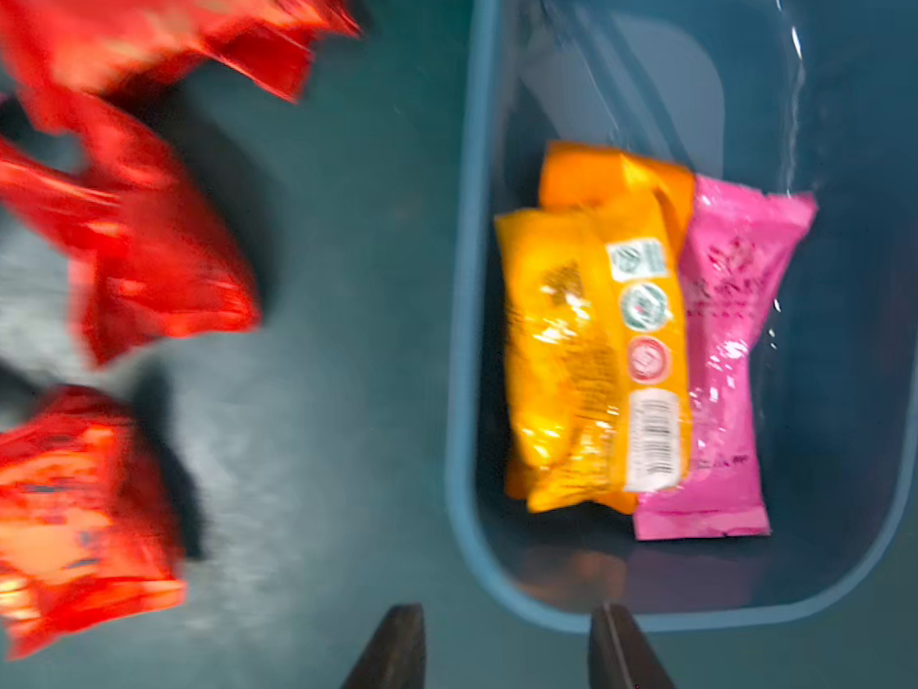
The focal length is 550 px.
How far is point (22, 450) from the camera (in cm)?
17.0
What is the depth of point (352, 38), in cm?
21.7
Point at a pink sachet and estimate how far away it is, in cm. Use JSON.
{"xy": [745, 227], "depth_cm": 20.7}
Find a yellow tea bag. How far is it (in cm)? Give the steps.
Pixel: (598, 351)
Edge pixels: (587, 208), (602, 501)
Size in the image = √((602 − 587)² + (501 − 208)²) = 293 px
Real size ≈ 9.4 cm
Depth = focal length × real size ÷ size in the image = 550 × 9.4 ÷ 293 = 17.6 cm
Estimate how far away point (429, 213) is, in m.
0.228
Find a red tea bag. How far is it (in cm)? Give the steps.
Pixel: (44, 504)
Edge pixels: (16, 429), (83, 629)
Size in the image = √((83 − 16)² + (629 − 429)²) = 211 px
Real size ≈ 6.8 cm
Depth = focal length × real size ÷ size in the image = 550 × 6.8 ÷ 211 = 17.7 cm
